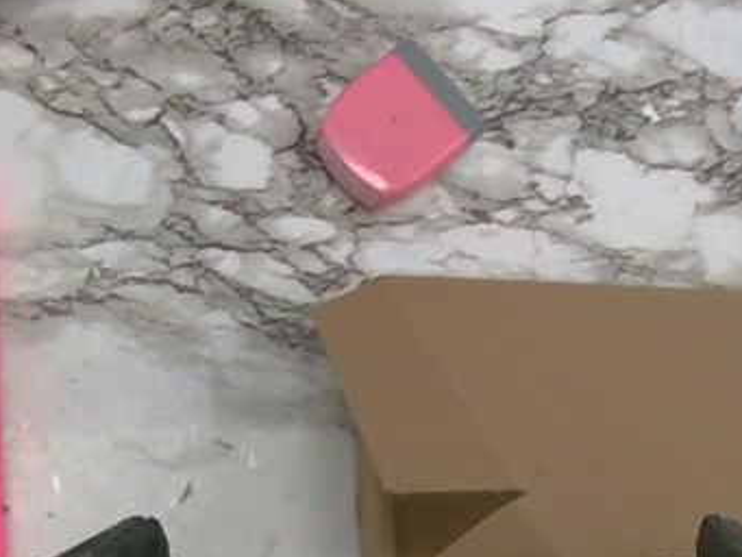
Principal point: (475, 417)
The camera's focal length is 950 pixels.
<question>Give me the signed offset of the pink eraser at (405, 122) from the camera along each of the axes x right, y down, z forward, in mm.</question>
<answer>(-24, -103, 330)</answer>
